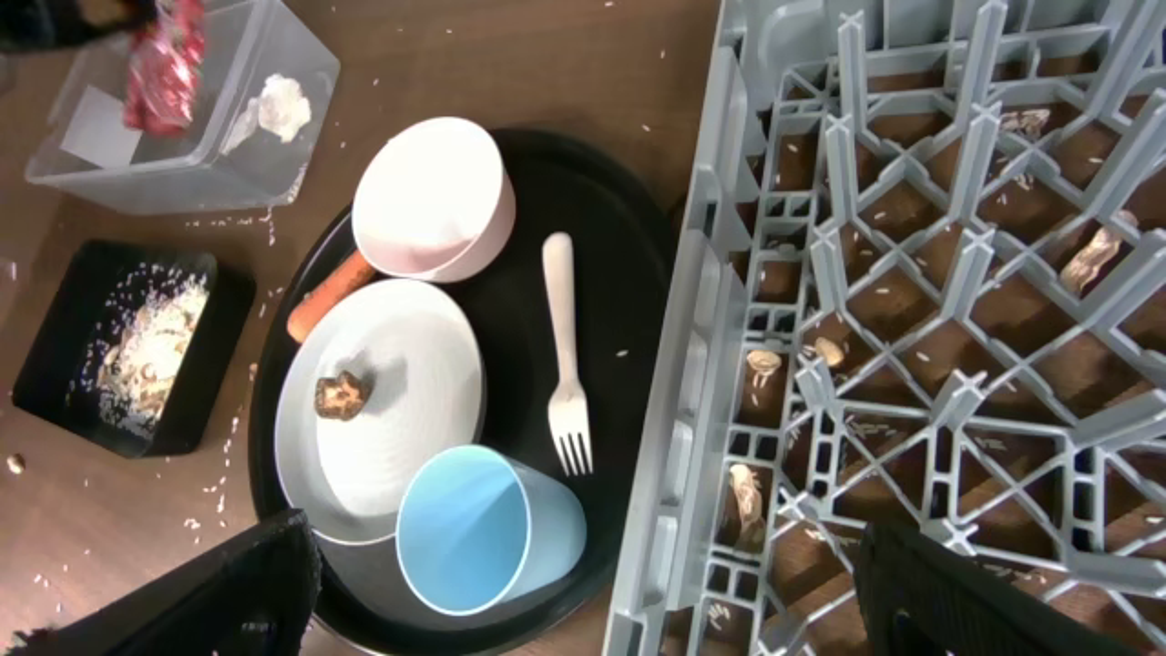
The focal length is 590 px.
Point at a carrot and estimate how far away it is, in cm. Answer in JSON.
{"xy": [325, 294], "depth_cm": 46.1}
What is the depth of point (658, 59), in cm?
42.8
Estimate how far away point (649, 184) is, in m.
0.40
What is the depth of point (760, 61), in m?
0.33
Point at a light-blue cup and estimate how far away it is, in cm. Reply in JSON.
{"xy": [492, 527], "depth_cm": 34.1}
